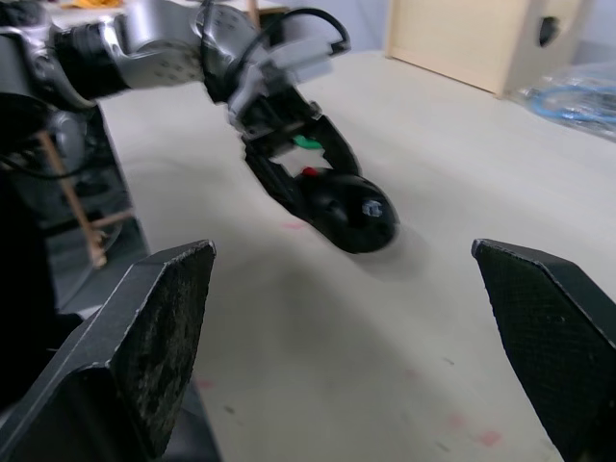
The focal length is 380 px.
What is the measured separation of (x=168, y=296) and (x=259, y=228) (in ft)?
0.91

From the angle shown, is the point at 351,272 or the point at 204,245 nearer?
the point at 204,245

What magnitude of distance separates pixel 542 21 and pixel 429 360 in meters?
0.61

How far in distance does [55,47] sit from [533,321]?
369mm

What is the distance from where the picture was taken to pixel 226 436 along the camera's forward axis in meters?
0.20

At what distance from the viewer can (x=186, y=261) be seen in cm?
8.1

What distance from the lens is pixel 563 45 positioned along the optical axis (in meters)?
0.62

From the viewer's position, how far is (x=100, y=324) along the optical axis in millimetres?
60

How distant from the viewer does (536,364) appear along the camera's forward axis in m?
0.08

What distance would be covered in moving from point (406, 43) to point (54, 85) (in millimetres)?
675

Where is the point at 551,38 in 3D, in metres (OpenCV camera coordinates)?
(0.401, -0.309, 0.615)

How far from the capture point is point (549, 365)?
0.235 ft

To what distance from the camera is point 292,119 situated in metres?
0.30

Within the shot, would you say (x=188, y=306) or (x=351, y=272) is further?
(x=351, y=272)

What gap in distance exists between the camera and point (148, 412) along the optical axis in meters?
0.06

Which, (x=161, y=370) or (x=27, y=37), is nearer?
(x=161, y=370)

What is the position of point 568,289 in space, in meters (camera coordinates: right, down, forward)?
(0.047, 0.012, 0.067)

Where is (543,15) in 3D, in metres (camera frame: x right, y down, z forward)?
(0.369, -0.329, 0.587)

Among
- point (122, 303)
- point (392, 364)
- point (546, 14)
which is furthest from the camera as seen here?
point (546, 14)

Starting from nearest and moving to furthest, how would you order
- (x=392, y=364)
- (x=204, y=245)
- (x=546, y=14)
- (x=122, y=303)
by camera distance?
(x=122, y=303)
(x=204, y=245)
(x=392, y=364)
(x=546, y=14)

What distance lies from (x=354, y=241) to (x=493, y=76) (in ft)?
1.67

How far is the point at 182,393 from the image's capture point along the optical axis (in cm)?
7.6

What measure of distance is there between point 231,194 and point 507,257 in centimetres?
33.5
